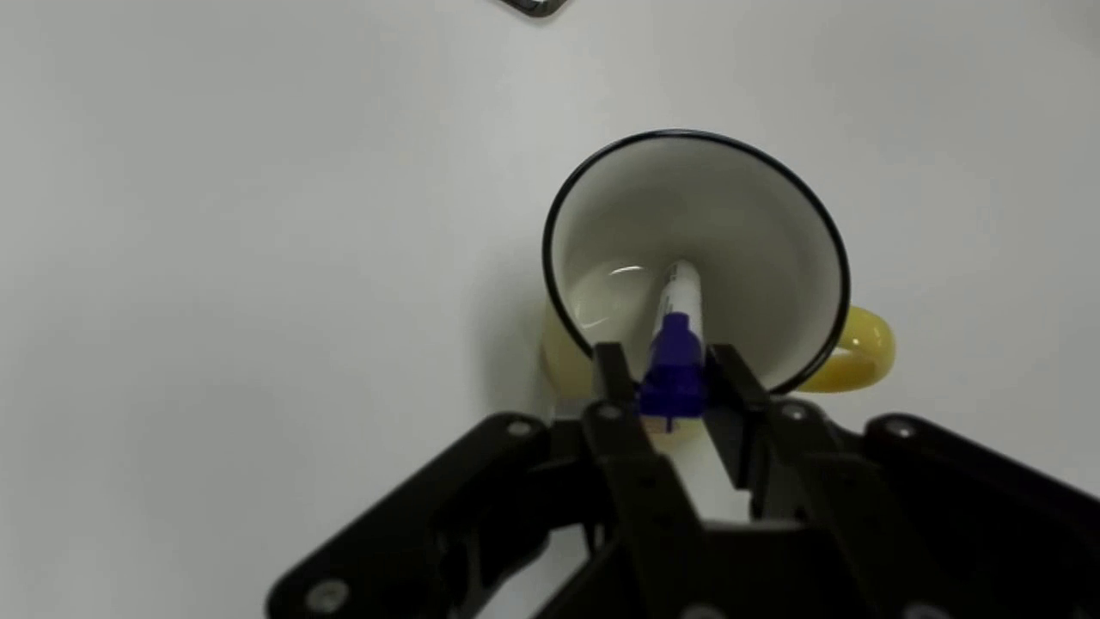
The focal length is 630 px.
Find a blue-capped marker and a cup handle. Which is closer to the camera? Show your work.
Blue-capped marker: pixel (674, 392), depth ≈ 16.0 cm
Cup handle: pixel (857, 368), depth ≈ 22.6 cm
Comparison: 16.0 < 22.6
Closer to the camera: blue-capped marker
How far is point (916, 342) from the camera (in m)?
0.28
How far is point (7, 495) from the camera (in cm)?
23.5
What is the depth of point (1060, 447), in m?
0.27
